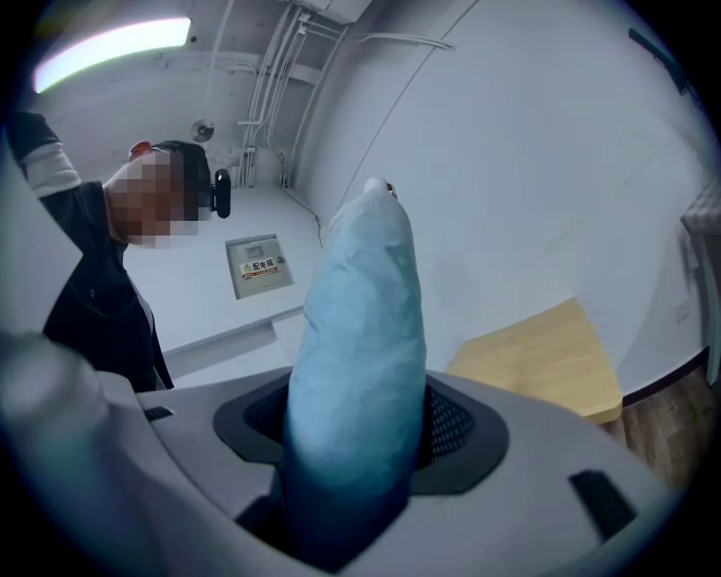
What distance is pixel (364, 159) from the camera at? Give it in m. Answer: 1.089 metres.
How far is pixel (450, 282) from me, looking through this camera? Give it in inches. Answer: 34.7 inches.
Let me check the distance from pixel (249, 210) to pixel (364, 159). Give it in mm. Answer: 1209 millimetres.
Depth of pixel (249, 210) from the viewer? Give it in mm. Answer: 1460 millimetres.
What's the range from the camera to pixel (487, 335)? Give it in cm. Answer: 75.3 centimetres.
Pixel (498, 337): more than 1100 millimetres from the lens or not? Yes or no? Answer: No.
